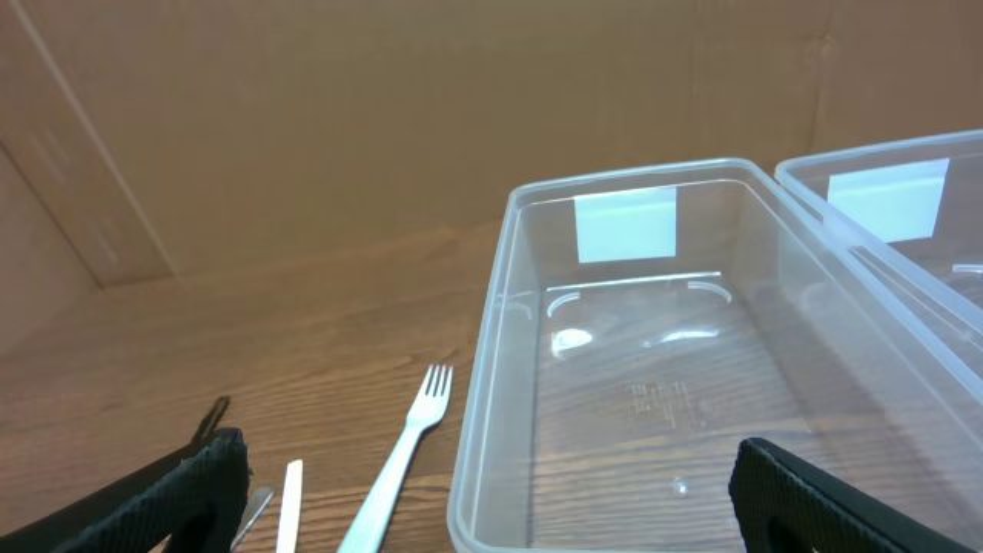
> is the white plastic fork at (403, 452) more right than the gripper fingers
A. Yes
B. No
B
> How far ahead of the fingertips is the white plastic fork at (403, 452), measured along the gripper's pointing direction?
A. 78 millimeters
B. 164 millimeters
B
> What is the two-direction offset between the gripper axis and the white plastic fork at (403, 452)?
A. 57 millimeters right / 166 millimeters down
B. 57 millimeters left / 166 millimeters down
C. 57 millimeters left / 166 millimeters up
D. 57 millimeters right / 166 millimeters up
B
